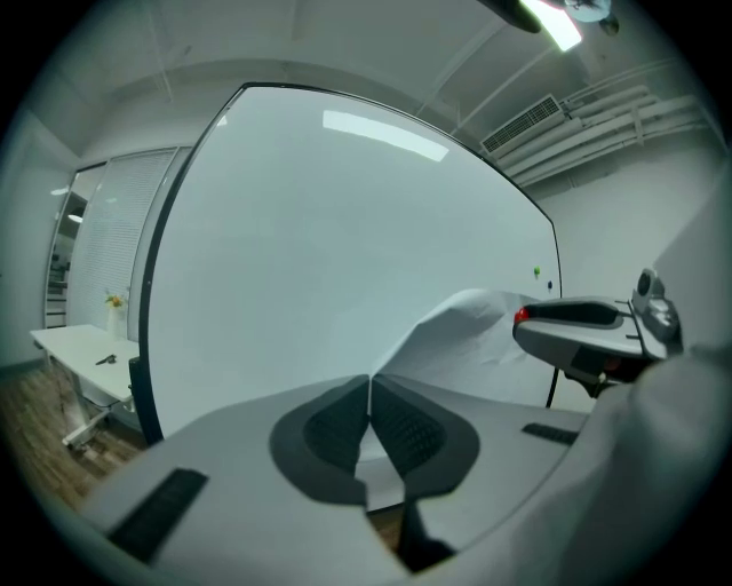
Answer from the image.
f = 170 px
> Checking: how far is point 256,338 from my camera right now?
approximately 18.4 centimetres
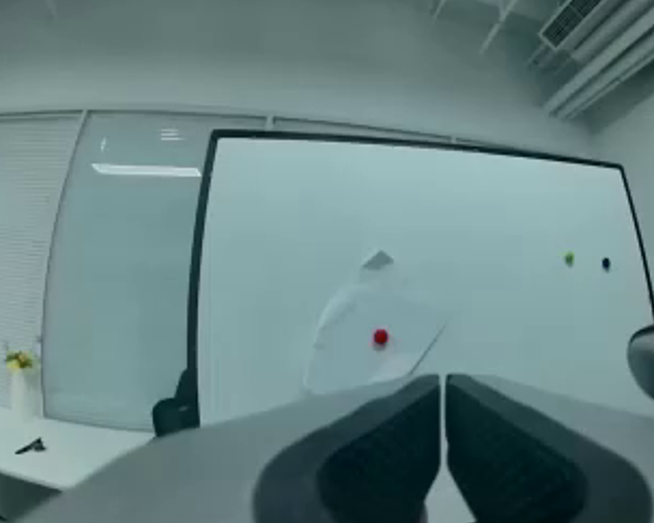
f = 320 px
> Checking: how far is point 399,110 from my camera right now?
approximately 176.8 centimetres
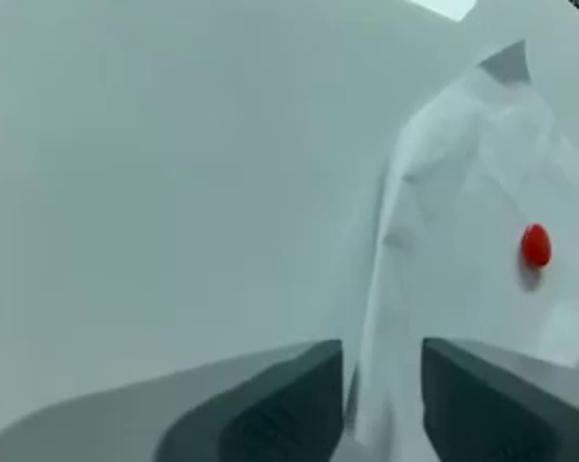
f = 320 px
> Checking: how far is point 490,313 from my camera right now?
approximately 15.3 centimetres
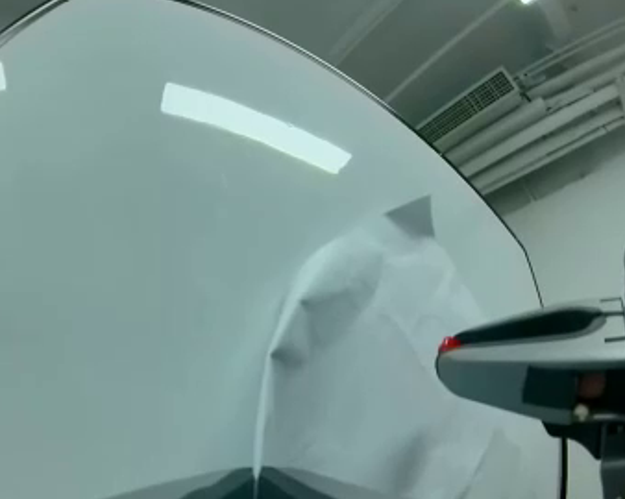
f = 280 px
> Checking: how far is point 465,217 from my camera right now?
approximately 47.2 centimetres
